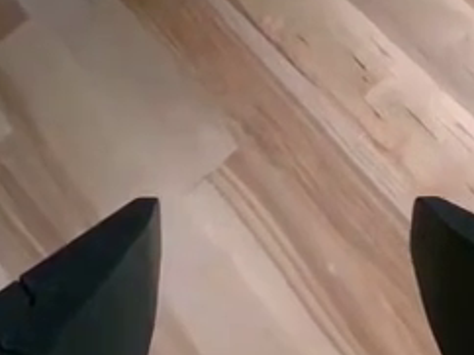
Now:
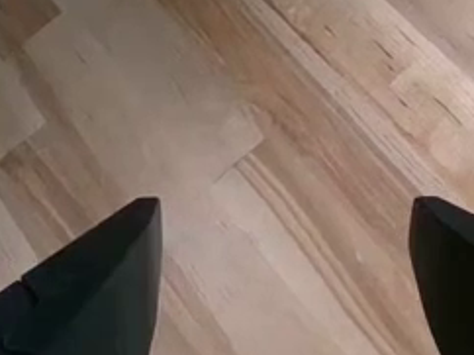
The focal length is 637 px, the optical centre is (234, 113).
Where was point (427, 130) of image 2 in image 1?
[401, 142]
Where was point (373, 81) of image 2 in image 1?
[347, 92]
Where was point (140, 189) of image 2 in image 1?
[114, 198]
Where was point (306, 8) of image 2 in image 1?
[280, 18]
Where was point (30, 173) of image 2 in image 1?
out of view
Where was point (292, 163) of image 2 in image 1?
[265, 175]
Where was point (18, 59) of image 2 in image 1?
out of view
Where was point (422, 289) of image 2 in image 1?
on the gripper
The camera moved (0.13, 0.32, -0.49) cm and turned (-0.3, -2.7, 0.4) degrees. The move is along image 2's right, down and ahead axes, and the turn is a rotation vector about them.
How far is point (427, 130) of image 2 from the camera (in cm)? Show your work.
Match in image 1: (401, 142)
Lens distortion: small
With the camera's turn undone = (401, 142) rotated by (0.3, 2.7, -0.4) degrees = (434, 138)
Parallax in y = 138 − 130 = 8 px, too small to triangulate
Estimated depth ≈ 30.9 cm
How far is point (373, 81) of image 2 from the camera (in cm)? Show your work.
Match in image 1: (347, 92)
Lens distortion: small
With the camera's turn undone = (347, 92) rotated by (0.3, 2.7, -0.4) degrees = (378, 88)
Parallax in y = 88 − 81 = 7 px, too small to triangulate
Estimated depth ≈ 32.2 cm
